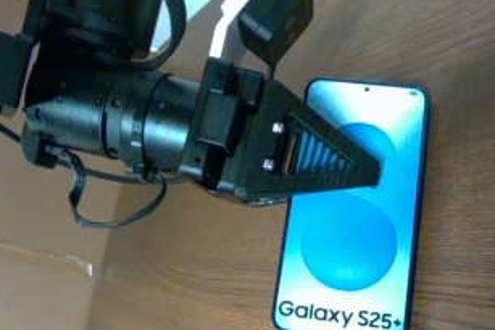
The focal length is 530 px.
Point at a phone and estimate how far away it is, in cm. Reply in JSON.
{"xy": [342, 300], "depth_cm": 29.7}
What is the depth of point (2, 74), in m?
0.263
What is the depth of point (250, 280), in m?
0.458
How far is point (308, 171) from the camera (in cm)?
29.0
